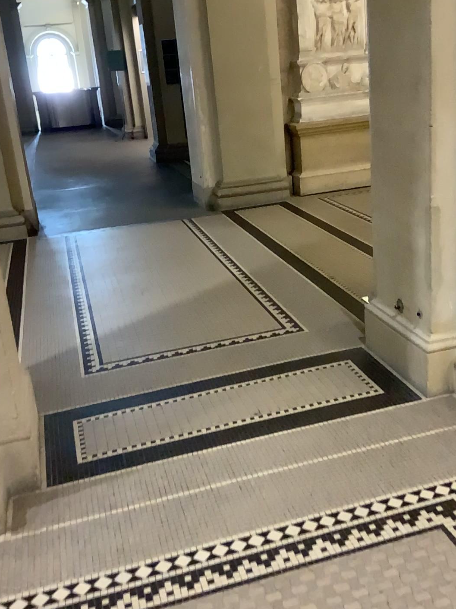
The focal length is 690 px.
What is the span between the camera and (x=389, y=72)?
2860mm

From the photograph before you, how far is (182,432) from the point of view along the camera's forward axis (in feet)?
9.76

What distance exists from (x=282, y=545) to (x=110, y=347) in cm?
193

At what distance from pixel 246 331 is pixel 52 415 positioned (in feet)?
3.97

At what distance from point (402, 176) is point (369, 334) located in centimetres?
92

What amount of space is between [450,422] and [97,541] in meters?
1.44

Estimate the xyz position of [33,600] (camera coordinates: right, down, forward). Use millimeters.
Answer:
(-578, 878, 2131)

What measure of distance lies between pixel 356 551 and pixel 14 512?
4.05 ft

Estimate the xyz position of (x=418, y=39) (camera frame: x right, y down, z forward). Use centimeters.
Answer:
(74, -102, 259)

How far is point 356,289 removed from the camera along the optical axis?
14.7ft

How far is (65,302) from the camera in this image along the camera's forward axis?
4651mm

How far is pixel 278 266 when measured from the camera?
16.1ft

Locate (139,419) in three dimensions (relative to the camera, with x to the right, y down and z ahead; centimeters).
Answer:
(-39, 51, 311)

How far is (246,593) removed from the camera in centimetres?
206

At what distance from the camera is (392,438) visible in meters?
2.75

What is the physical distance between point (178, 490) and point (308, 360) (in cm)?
118

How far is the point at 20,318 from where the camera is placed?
4.46 m

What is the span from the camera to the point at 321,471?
260 cm
